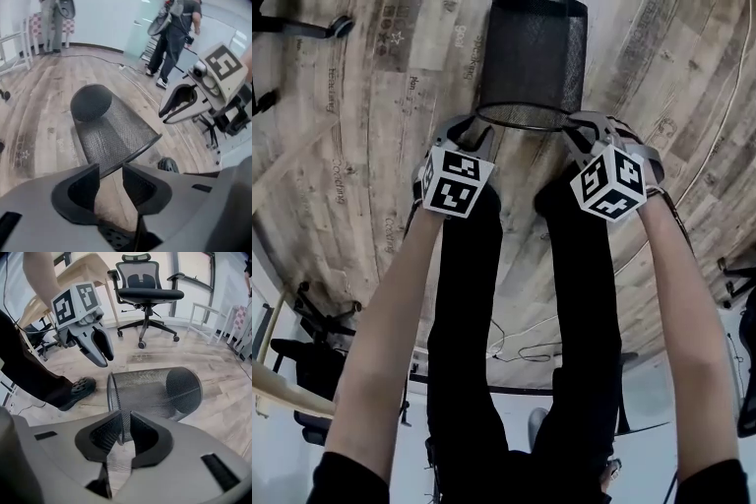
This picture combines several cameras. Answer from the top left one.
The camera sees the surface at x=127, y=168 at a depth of 9.7 centimeters.
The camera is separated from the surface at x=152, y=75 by 138.5 centimeters.
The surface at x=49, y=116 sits 29.0 centimeters from the camera.
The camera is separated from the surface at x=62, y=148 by 25.7 centimeters.
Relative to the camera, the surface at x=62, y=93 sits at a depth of 39.8 centimeters.
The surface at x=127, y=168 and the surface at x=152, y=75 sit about 170.8 centimeters from each other.
